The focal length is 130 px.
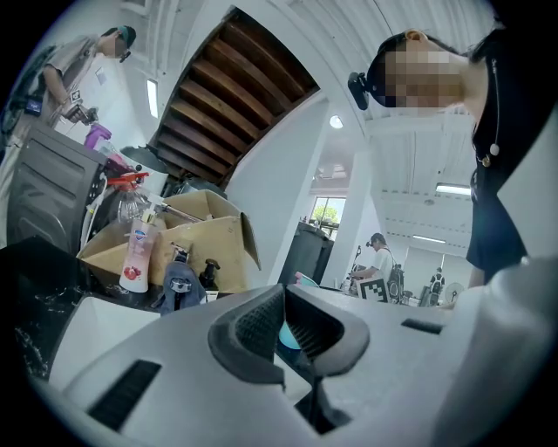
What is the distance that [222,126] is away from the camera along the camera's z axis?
140.3 cm

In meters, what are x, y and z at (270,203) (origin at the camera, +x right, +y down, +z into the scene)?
(-0.085, -0.158, 1.126)

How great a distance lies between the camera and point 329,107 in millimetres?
1062

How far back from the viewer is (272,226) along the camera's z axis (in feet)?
3.318

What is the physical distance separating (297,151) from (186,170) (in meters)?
1.737

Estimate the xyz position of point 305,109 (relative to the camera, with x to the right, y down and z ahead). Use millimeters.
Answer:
(315, -1420, 1347)

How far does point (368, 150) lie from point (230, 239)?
2010mm

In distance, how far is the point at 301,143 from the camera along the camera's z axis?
3.741 feet

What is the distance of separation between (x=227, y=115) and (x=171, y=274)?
1742 mm

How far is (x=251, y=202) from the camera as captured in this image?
1363 mm

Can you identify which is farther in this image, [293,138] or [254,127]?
[254,127]

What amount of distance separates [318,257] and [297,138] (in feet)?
4.239

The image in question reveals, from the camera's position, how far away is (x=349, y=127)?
4.203 ft

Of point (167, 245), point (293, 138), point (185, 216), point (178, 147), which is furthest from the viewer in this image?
point (178, 147)

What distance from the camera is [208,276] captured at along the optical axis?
0.331 meters

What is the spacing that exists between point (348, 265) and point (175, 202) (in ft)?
5.204

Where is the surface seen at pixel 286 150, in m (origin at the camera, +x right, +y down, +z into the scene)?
(0.061, -0.744, 1.269)

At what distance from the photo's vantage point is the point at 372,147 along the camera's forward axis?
154.8 centimetres

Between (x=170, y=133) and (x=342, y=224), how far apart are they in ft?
8.418

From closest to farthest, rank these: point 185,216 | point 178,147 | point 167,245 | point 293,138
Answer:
point 167,245 < point 185,216 < point 293,138 < point 178,147

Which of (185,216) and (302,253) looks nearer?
(185,216)

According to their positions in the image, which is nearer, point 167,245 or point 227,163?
point 167,245

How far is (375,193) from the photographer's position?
8.078 feet
